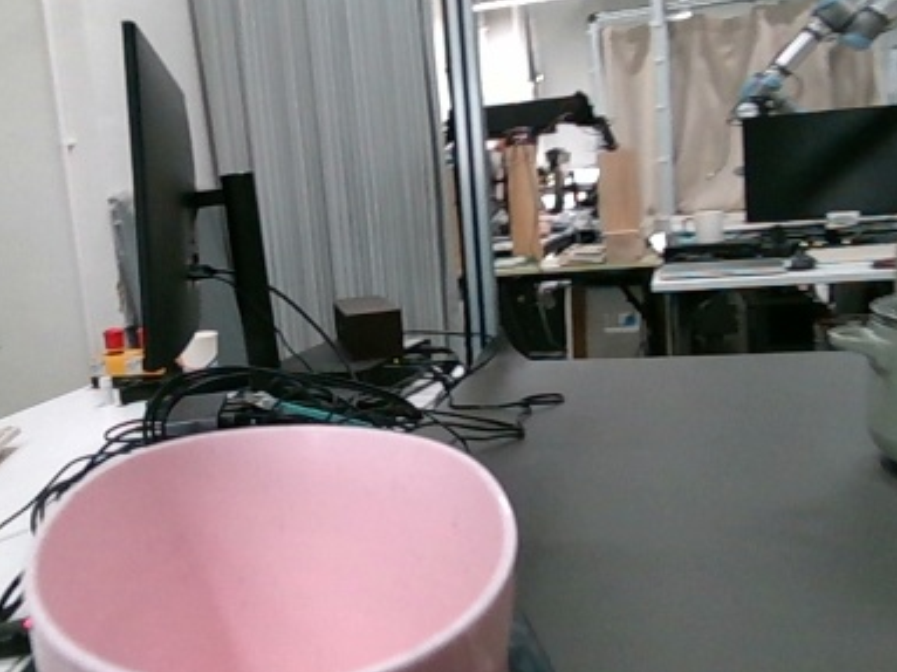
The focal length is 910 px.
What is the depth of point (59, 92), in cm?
234.6
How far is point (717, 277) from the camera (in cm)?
235.5
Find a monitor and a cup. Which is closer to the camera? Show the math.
Monitor: at (872, 158), depth ≈ 270.1 cm
Cup: at (272, 602), depth ≈ 15.5 cm
Compare the depths: 15.5 < 270.1
Closer to the camera: cup
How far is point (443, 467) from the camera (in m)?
0.138
